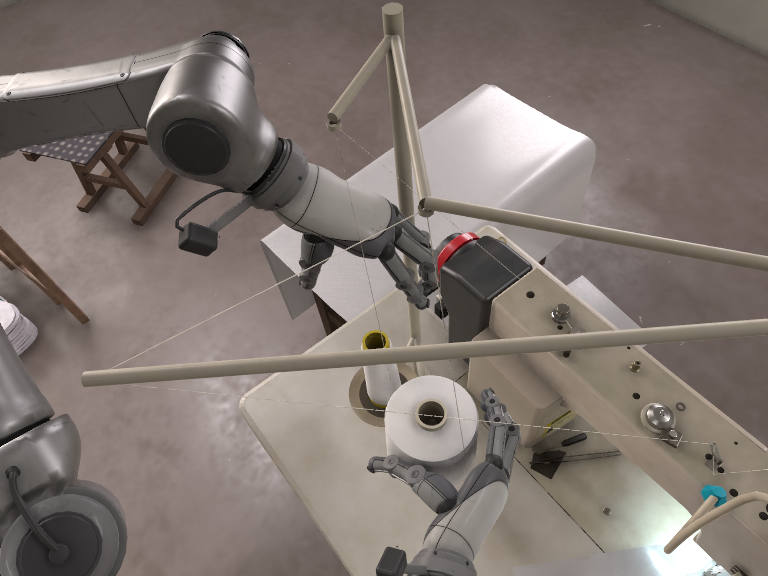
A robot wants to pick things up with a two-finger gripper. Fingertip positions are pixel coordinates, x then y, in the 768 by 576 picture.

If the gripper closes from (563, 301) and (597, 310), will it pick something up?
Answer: No

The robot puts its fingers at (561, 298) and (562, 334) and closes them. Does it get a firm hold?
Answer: Yes

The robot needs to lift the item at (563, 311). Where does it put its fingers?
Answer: [[544, 311], [577, 320]]

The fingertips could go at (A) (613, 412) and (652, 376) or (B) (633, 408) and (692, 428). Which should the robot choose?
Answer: B

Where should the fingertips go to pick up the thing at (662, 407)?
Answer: [[649, 437], [677, 409]]

